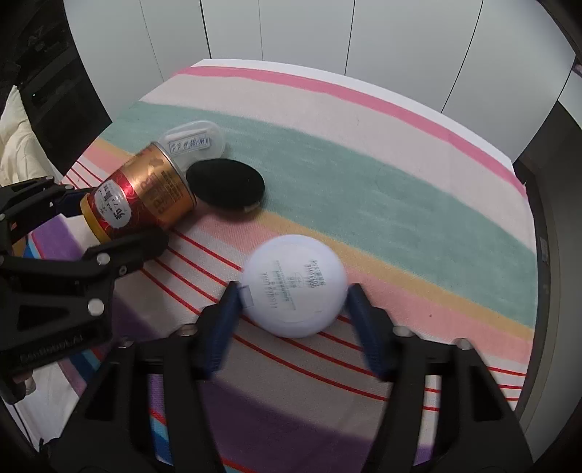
What's the distance from my viewpoint to the white round case near (291, 269) (inches)?
4.2 in.
Checking: how far is pixel (140, 295) from my camera right now (inches)?
4.4 in.
I'd like the distance from the camera to pixel (207, 51). [inches]
39.7 in.
What's the camera's distance to pixel (281, 417) (inches)?
3.3 in.
camera to pixel (390, 247) distance pls
[inches]
5.0 in.
I'm trying to figure out if pixel (278, 102) or pixel (431, 256) is closer to the camera. Which?
Pixel (431, 256).
